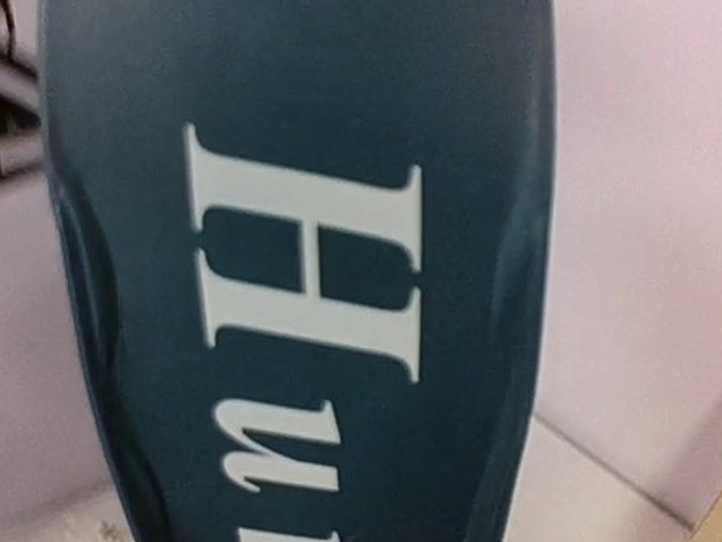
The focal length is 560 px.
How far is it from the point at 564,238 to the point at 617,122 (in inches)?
6.33

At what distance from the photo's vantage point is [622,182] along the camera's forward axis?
21.94 inches

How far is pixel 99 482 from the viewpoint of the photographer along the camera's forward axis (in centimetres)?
59.6

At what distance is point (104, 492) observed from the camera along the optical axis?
59.1 cm

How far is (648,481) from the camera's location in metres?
0.62

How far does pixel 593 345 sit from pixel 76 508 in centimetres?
66.1

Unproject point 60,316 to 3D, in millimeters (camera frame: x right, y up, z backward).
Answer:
(-294, -44, -490)

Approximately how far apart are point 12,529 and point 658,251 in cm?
80.5

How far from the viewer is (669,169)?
508mm

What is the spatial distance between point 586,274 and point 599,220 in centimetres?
7.0

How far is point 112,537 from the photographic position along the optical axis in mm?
494

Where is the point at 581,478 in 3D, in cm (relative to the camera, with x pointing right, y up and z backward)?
(28.1, -26.0, -63.4)

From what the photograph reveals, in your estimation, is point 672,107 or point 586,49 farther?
point 586,49

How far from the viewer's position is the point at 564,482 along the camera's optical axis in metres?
0.63

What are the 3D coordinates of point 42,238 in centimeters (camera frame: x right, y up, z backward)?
(-28.9, 3.1, -45.1)

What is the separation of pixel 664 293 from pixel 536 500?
284mm

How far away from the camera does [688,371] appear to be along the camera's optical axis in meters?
0.54

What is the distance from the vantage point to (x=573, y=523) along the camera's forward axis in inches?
22.66

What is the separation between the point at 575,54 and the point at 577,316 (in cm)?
31.5
